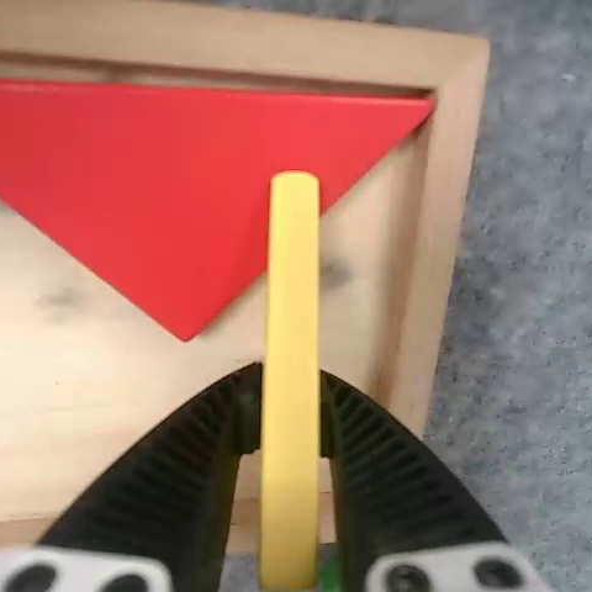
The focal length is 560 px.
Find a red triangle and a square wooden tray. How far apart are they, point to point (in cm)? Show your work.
Red triangle: at (143, 178), depth: about 11.6 cm
Square wooden tray: at (42, 373), depth: about 13.3 cm
Gap across the image: about 5.1 cm
Depth gap = 13.3 - 11.6 = 1.7 cm
Straight-line distance = sqrt(gap across the image^2 + depth gap^2) = sqrt(5.1^2 + 1.7^2) = 5.4 cm
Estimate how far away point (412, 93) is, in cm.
12.6
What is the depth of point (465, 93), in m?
0.126
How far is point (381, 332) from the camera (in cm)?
15.3
